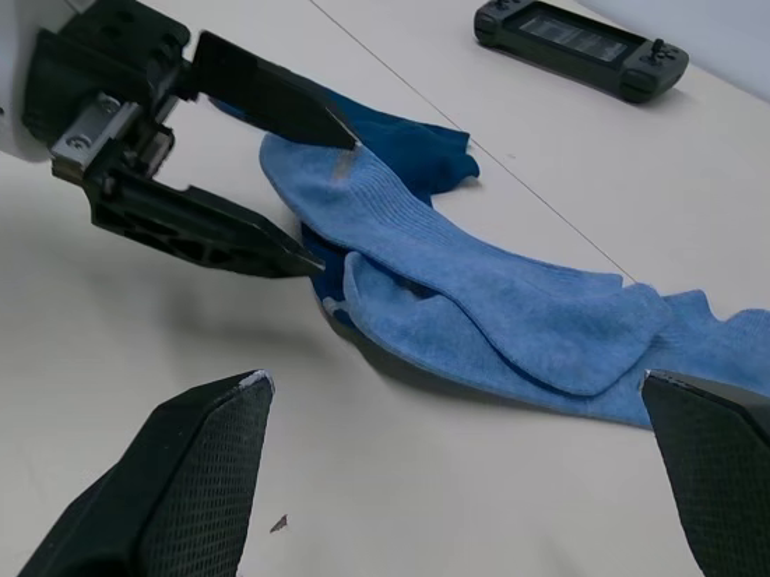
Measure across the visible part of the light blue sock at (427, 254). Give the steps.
True size ≈ 20.2 cm
Opposite edges: (269, 177), (639, 358)
Size in pixels = √((639 - 269)² + (358 - 177)²) = 412 px
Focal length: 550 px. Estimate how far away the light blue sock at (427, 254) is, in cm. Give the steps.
Distance from the camera = focal length · true size / size in pixels = 550 · 20.2 / 412 = 27.0 cm
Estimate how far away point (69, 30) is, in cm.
18.1
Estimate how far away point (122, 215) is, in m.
0.189
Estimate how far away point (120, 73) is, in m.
0.183
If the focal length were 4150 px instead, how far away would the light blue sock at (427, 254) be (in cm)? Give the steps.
Distance from the camera = focal length · true size / size in pixels = 4150 · 20.2 / 412 = 203.5 cm
